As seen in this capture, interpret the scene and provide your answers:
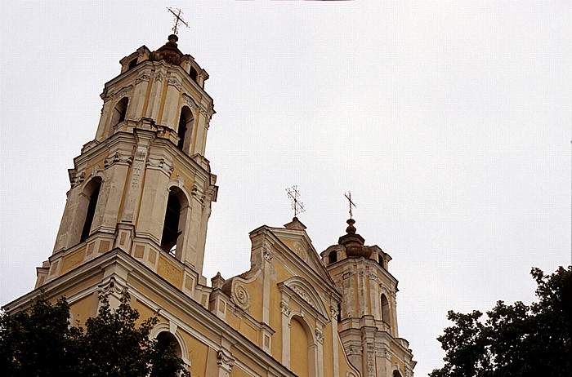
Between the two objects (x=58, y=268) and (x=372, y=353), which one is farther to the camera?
(x=372, y=353)

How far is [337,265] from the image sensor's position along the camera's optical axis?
3284 centimetres

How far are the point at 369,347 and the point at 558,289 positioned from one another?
45.8ft

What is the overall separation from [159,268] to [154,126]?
509cm

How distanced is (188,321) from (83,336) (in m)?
5.54

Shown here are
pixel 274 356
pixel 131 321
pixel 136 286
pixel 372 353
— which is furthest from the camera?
pixel 372 353

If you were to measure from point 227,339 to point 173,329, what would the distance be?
198 centimetres

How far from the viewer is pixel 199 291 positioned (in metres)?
21.2

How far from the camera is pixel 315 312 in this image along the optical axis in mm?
25750

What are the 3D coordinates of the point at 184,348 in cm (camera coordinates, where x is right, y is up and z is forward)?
(-260, -409, 1953)

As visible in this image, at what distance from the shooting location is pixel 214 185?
24.5 m

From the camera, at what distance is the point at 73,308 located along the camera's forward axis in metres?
18.9

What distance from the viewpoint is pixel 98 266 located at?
62.0ft

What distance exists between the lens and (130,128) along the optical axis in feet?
76.8

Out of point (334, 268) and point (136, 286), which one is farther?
point (334, 268)

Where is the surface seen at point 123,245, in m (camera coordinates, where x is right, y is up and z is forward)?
(-4.21, -1.47, 19.80)

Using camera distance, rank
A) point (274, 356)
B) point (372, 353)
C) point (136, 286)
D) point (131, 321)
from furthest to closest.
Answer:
point (372, 353)
point (274, 356)
point (136, 286)
point (131, 321)

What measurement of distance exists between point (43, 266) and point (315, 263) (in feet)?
32.2

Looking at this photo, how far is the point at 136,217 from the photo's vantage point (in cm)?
2089

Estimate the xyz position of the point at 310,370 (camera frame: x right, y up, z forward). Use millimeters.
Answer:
(773, -5858, 24469)

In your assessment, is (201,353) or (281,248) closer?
(201,353)

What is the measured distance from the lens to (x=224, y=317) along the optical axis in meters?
21.5

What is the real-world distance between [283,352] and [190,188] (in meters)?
5.75
